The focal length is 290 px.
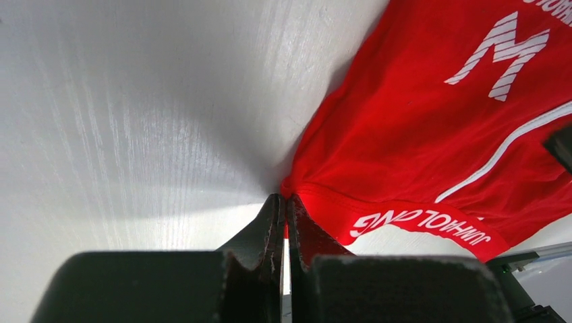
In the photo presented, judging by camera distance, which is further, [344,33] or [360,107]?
[360,107]

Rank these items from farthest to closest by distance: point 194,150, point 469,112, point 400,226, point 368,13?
point 400,226 > point 469,112 > point 194,150 > point 368,13

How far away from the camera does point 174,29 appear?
0.275ft

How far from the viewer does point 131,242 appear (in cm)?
15.3

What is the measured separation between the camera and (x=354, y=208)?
0.169 meters

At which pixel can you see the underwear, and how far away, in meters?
[439, 134], 0.143 meters

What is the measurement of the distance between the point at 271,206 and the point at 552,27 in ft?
0.456

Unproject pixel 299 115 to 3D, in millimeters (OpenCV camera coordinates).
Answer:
(4, -20, 120)

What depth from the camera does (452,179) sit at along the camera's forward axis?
0.172 meters

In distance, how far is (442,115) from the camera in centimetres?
13.9

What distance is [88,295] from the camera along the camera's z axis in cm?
3.0

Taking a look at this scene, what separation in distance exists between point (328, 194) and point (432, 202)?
78 mm

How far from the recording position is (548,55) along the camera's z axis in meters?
0.131

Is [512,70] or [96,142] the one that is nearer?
[96,142]

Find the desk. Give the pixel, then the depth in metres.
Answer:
(135, 101), 0.096 metres

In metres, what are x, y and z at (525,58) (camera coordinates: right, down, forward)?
(0.106, -0.048, 0.128)

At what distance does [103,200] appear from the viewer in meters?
0.125

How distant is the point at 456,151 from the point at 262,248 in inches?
5.18

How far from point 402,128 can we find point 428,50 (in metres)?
0.039
